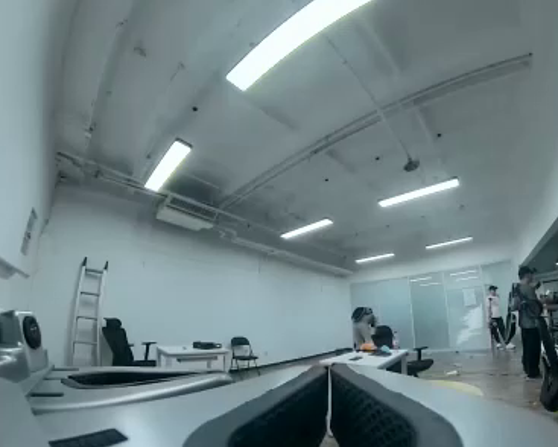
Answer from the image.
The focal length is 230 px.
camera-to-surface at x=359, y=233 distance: 6.88 m
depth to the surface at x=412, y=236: 6.06 m
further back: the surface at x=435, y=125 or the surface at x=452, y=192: the surface at x=452, y=192
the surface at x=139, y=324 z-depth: 3.70 m
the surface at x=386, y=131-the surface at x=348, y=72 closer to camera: the surface at x=348, y=72
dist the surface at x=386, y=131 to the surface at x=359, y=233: 4.30 m
